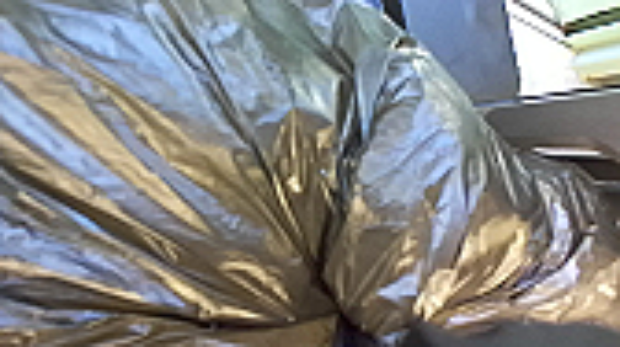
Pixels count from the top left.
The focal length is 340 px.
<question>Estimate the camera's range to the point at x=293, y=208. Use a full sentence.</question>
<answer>The point at x=293, y=208 appears at a camera distance of 13.1 centimetres.</answer>
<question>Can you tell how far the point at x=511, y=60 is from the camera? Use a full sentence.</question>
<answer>From the viewpoint of this photo, the point at x=511, y=60 is 58.8 centimetres away.</answer>
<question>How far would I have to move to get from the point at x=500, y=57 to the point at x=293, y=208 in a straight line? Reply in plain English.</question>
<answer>Straight-line distance, the point at x=500, y=57 to the point at x=293, y=208: 59.7 centimetres.</answer>
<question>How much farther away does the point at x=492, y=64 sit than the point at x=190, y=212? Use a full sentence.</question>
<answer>The camera's distance to the point at x=492, y=64 is greater than its distance to the point at x=190, y=212 by 43.4 centimetres.</answer>
